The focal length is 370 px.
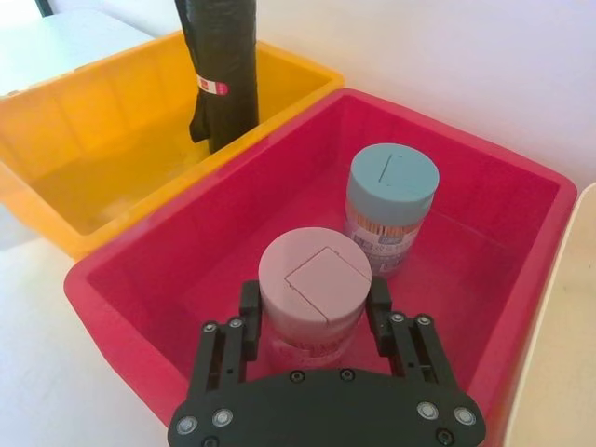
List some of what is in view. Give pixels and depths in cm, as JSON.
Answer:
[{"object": "pink-lidded jar", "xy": [314, 280], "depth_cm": 15.6}, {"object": "red bin", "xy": [113, 280], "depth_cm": 18.5}]

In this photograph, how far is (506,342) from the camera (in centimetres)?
15.1

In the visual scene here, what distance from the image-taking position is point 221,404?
4.06 inches

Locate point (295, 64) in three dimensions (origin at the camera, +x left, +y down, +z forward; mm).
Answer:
(3, -137, 315)

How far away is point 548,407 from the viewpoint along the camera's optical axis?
203mm

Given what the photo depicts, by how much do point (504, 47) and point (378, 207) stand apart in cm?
15.1

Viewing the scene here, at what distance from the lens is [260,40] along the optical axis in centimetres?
38.0

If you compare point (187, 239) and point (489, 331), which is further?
point (187, 239)

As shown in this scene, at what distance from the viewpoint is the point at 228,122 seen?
291 millimetres

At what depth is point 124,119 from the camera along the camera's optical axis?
337mm

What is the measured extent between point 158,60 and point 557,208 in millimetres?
337

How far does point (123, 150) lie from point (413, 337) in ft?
0.993

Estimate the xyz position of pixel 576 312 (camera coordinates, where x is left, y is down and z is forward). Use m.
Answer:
(-0.183, 0.059, 0.239)

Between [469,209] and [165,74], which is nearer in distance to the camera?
[469,209]

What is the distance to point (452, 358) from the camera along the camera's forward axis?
0.218m

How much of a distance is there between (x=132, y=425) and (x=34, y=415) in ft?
0.180

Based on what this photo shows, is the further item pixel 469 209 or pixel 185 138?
pixel 185 138

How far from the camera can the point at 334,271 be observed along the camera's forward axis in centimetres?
15.8
